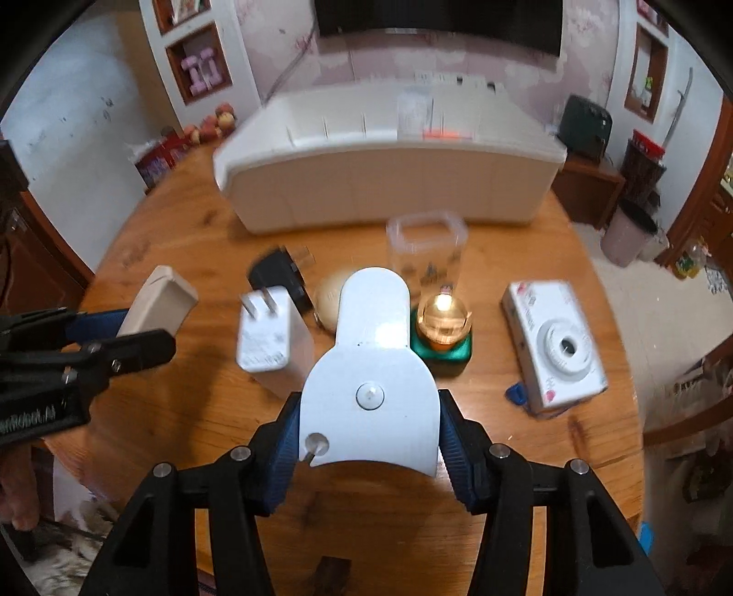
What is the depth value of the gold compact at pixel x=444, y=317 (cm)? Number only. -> 14.3
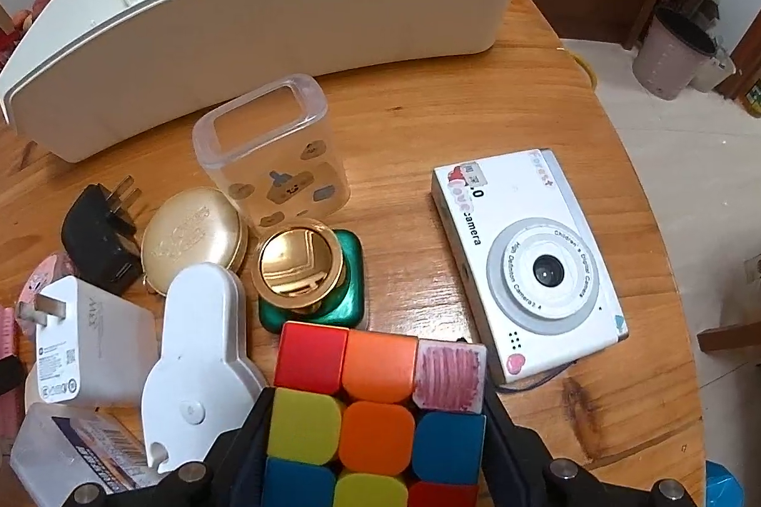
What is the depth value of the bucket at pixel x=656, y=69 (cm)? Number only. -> 86.2
